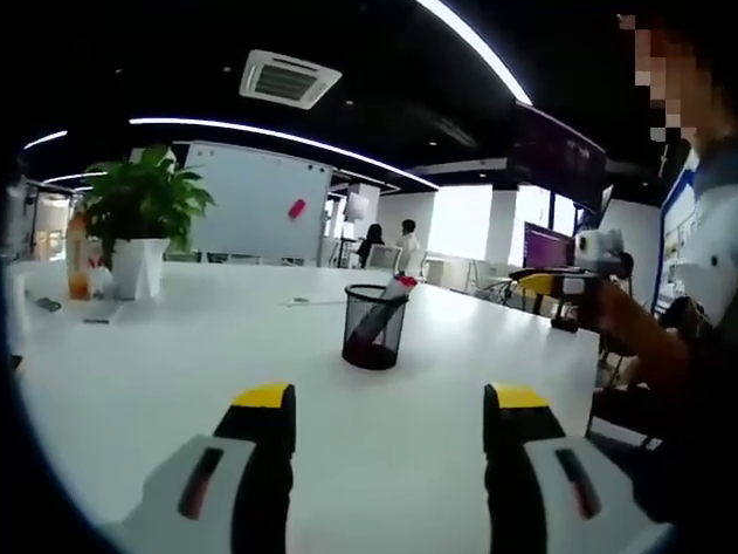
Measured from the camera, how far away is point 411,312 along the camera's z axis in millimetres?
640

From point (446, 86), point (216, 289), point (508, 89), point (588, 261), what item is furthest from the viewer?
point (446, 86)

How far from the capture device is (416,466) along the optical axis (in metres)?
0.15

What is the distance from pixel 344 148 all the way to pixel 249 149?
356.2 cm

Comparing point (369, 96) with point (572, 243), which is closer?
point (572, 243)

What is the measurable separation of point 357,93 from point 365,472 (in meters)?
3.34

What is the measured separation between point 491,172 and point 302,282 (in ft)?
15.76

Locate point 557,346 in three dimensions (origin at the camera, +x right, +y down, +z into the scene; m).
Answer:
(0.438, 0.161, 0.439)

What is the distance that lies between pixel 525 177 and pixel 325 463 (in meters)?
1.06

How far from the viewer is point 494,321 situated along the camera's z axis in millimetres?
622

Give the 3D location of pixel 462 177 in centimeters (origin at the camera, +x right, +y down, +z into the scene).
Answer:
(197.5, -214.0, 472.6)

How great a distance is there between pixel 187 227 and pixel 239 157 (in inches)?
35.44

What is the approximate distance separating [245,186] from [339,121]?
2785mm

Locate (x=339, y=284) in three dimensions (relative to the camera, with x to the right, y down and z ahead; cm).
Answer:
(-10.5, 2.5, 88.4)

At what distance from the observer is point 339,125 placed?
338.0 cm

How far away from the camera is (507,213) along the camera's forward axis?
431.3cm

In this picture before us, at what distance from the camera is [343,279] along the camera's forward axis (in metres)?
1.01

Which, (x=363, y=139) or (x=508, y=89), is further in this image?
(x=363, y=139)

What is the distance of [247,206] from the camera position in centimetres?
120.4

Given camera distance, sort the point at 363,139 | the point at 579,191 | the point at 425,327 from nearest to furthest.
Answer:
1. the point at 425,327
2. the point at 579,191
3. the point at 363,139

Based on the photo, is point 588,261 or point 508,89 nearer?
point 588,261

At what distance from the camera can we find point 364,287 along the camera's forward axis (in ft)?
1.21

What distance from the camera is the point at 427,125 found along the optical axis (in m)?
3.13
